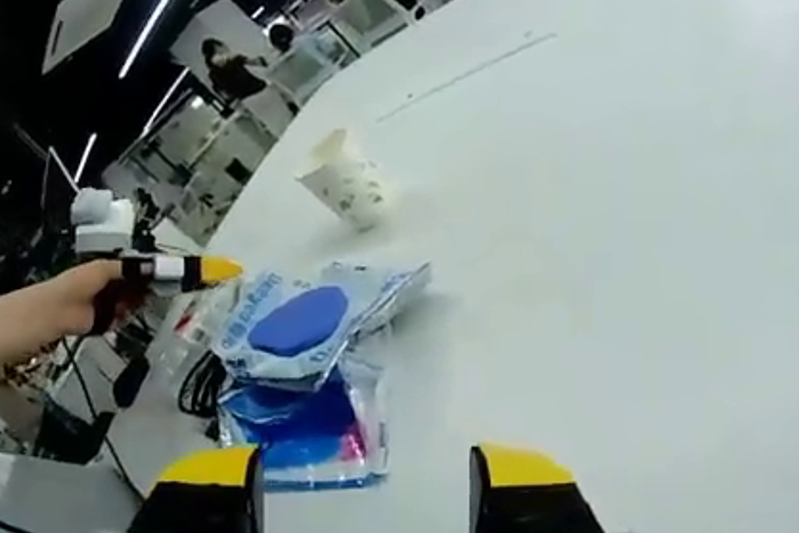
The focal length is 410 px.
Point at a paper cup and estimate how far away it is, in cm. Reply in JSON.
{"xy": [343, 179], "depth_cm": 34.4}
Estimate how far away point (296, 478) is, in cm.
23.0
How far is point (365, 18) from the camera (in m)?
2.472
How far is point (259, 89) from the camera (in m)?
3.389
